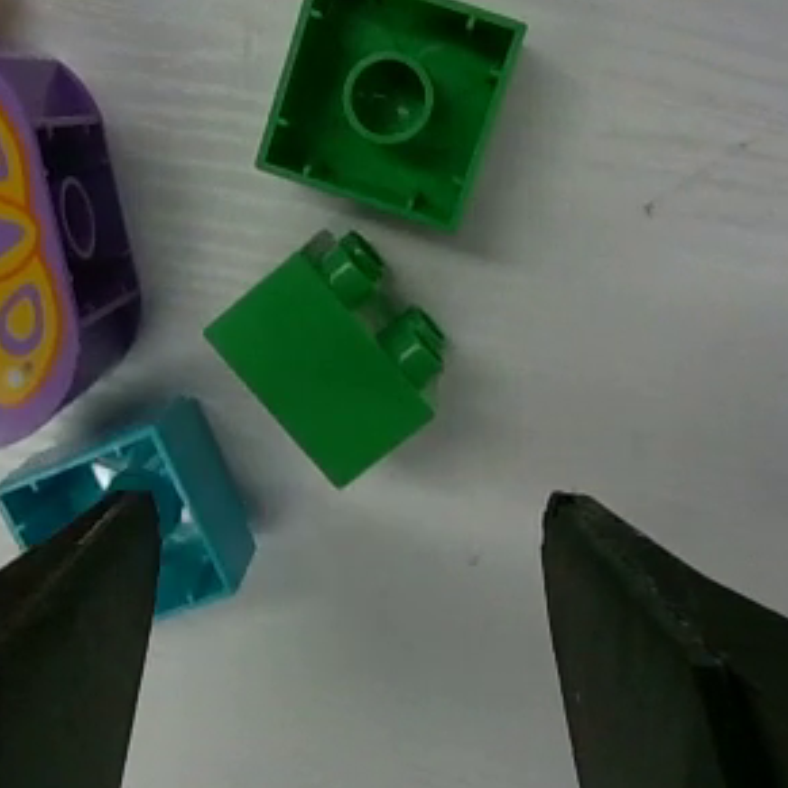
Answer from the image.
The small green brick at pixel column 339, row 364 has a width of 31 mm.
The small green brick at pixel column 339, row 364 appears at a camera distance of 156 mm.
